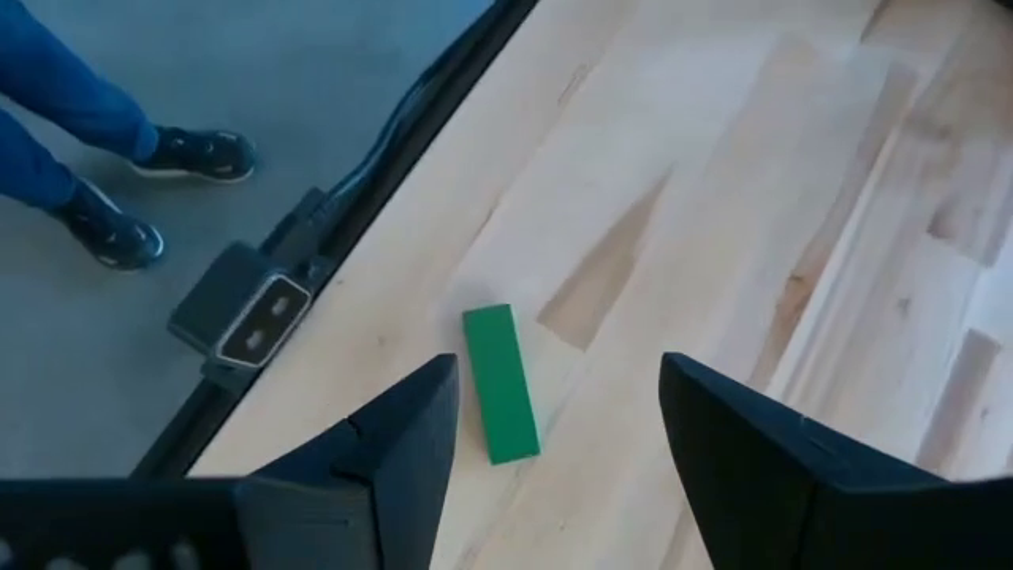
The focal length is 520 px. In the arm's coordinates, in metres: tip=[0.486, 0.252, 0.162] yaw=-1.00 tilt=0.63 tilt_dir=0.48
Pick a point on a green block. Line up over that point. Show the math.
Green block: pixel (502, 385)
Going straight down, the gripper lands at: (519, 405)
Offset right in the picture ≈ -0.008 m
Offset up in the picture ≈ 0.010 m
Picture right, in the arm's axes = (cos(yaw), sin(yaw)) = (cos(-1.00), sin(-1.00)) = (0.540, -0.841)
Picture up, in the arm's axes = (-sin(yaw), cos(yaw)) = (0.841, 0.540)
Move = offset right × picture right + offset up × picture up = -0.008 × (0.540, -0.841) + 0.010 × (0.841, 0.540) = (0.004, 0.012) m
Target = tip + move = (0.486, 0.252) + (0.004, 0.012) = (0.490, 0.264) m
Distance to move = √(0.004² + 0.012²) = 0.013 m
Lined up already (within 0.02 m)? 0.013 < 0.02, so yes
